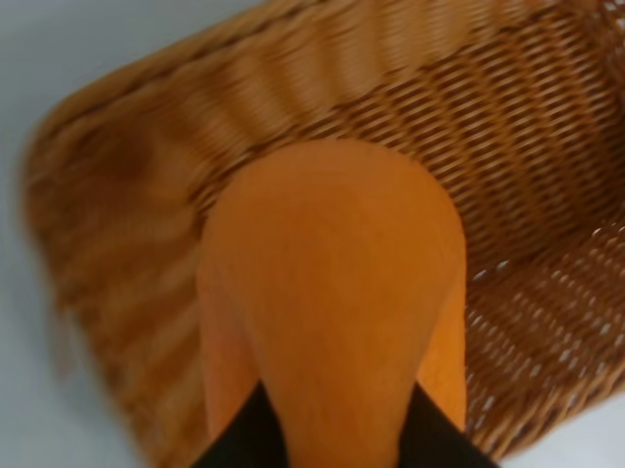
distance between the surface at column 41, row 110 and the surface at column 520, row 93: 25 cm.
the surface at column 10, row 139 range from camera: 30 cm.
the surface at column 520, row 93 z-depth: 32 cm.
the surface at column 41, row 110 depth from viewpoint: 30 cm.
